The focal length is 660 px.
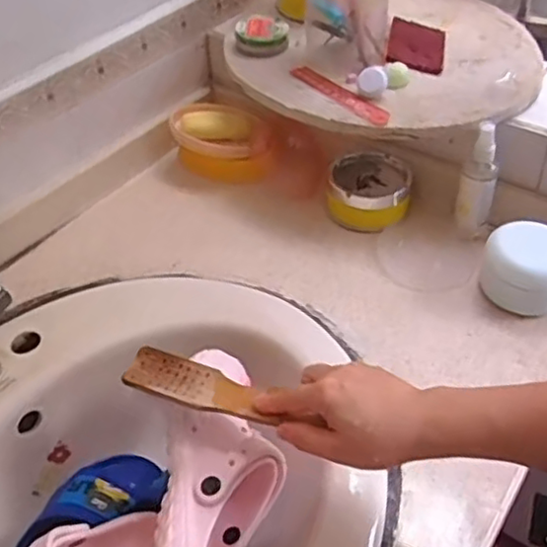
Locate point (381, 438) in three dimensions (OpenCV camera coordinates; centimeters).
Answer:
(7.1, 10.8, 43.6)

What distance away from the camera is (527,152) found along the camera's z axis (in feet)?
2.340

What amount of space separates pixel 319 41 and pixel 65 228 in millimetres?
396

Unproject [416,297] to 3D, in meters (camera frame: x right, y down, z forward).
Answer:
(0.155, 0.026, 0.711)

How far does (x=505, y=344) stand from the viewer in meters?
0.660

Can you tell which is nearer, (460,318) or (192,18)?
(460,318)

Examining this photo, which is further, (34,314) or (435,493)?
(34,314)

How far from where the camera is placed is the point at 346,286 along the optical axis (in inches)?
28.38

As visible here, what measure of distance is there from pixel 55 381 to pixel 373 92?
45.5cm

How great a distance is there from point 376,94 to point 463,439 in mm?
437

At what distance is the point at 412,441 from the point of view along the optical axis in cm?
43.1

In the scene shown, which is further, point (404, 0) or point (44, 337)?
point (404, 0)

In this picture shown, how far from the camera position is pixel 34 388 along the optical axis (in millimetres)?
634

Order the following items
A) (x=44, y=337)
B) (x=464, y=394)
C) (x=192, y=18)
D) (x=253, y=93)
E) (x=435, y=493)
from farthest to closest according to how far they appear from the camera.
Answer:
(x=192, y=18), (x=253, y=93), (x=44, y=337), (x=435, y=493), (x=464, y=394)

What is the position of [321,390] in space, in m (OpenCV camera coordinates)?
(0.033, 0.081, 0.462)

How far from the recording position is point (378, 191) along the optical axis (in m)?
0.776

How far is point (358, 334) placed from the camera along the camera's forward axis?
2.214 ft

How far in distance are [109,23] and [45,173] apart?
0.687 ft

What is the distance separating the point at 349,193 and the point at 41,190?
36.5 centimetres

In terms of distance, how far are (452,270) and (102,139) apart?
1.510 feet

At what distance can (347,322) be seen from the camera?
684mm

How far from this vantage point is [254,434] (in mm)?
551

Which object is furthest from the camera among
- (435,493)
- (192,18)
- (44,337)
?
(192,18)
